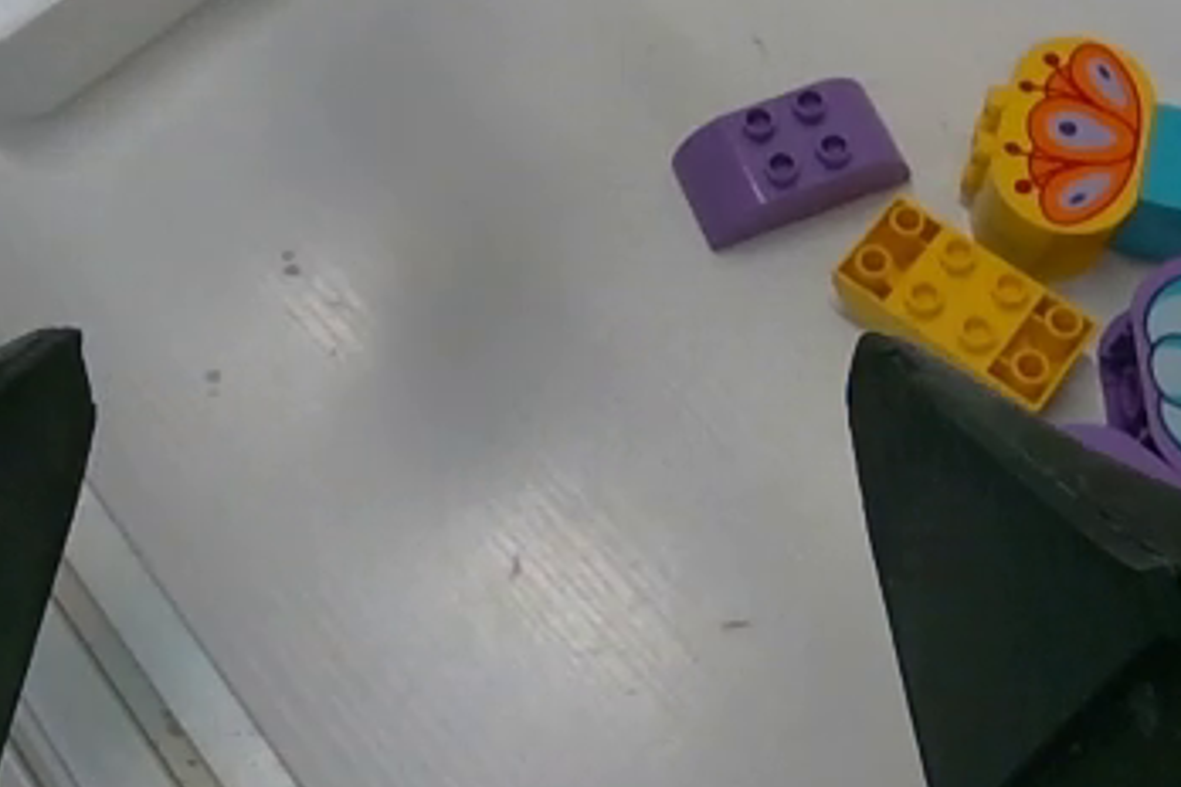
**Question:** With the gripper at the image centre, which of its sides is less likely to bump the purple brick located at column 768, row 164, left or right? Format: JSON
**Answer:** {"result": "left"}

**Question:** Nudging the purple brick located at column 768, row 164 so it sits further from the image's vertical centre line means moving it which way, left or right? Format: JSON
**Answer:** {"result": "right"}

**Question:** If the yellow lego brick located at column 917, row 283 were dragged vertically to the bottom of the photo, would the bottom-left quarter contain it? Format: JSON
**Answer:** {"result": "no"}

